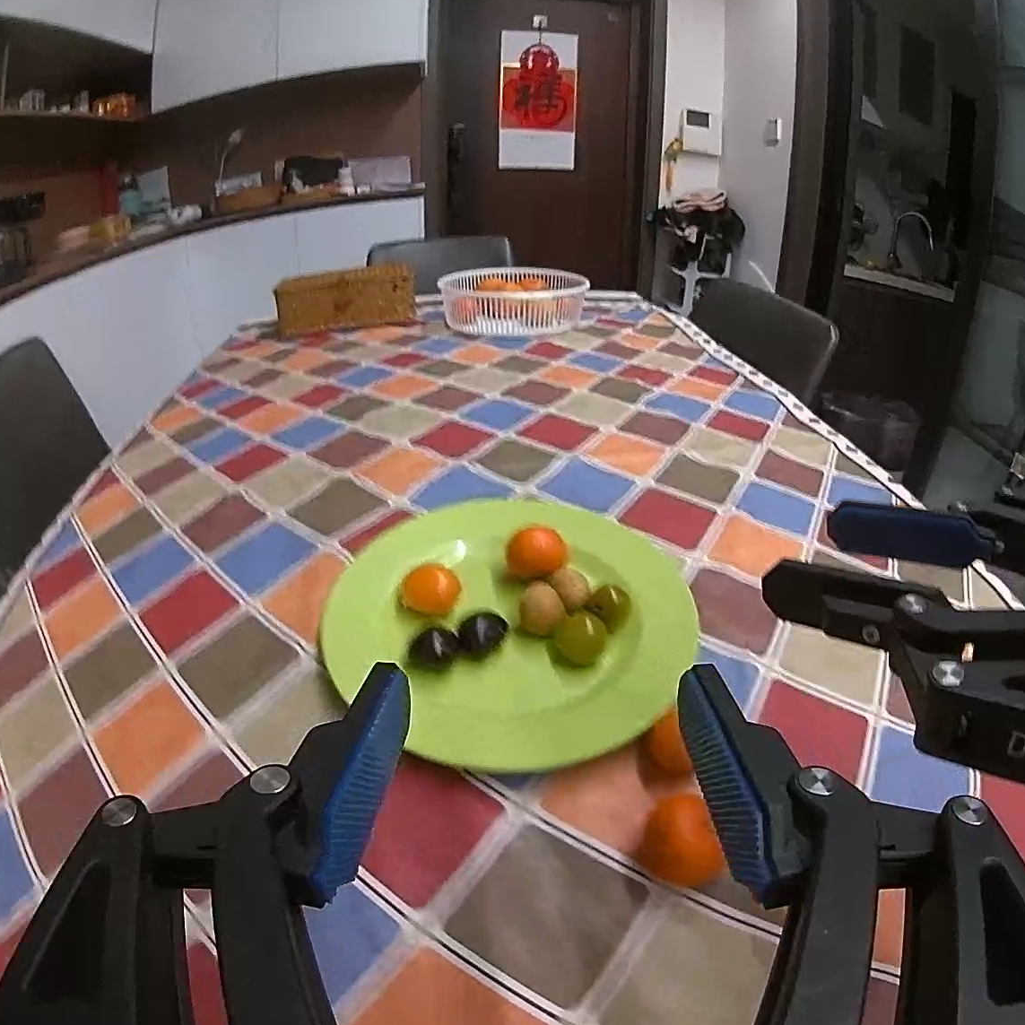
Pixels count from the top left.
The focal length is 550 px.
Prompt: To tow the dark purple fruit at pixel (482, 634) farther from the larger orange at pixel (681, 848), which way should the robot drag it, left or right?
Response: Left.

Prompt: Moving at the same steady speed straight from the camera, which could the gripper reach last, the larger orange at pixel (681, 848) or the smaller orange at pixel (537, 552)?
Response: The smaller orange.

